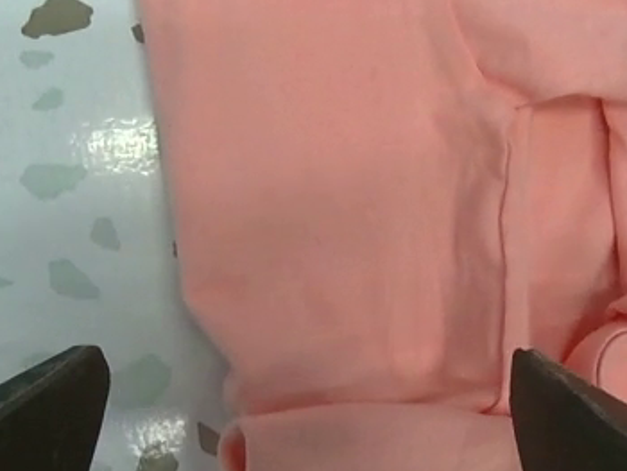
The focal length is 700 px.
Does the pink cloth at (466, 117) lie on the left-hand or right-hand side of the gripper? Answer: right
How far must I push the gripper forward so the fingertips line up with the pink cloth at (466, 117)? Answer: 10.9 centimetres
